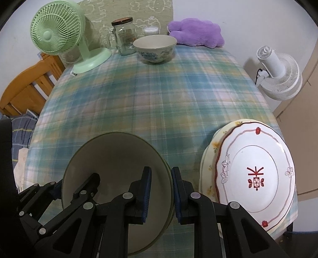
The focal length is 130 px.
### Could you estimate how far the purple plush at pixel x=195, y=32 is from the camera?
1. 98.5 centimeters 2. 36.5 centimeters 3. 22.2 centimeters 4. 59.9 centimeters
2. 36.5 centimeters

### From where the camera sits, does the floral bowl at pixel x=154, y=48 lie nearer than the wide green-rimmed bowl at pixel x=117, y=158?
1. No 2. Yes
1. No

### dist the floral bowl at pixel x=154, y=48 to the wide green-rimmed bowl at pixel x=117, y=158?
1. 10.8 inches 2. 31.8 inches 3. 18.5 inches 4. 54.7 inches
1. 10.8 inches

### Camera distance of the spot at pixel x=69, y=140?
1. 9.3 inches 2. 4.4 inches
1. 9.3 inches

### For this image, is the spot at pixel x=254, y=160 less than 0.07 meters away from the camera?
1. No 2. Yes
1. No

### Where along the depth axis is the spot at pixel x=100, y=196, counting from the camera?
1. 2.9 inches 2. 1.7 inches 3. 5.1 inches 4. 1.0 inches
3. 5.1 inches

